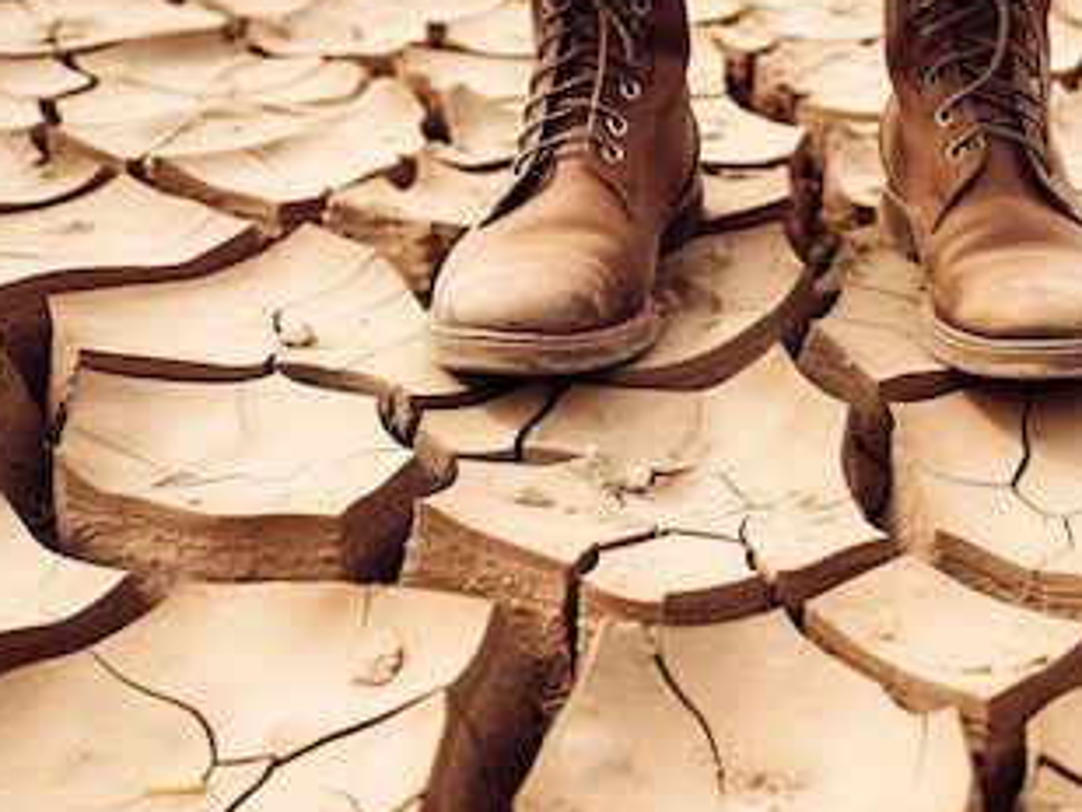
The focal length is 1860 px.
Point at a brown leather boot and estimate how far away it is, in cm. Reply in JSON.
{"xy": [992, 173], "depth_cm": 101.5}
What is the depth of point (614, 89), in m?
1.022
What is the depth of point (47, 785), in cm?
73.9
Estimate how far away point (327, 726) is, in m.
0.766
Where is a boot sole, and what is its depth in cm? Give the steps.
Pixel: (562, 344)
Opposite edges: (449, 369), (705, 218)
Span in the image = sqrt((705 - 449)**2 + (369 - 218)**2) = 297 px
Physical span ~ 15.1 cm
Depth = focal length * physical span / span in the image = 1860 * 15.1 / 297 = 94.6 cm
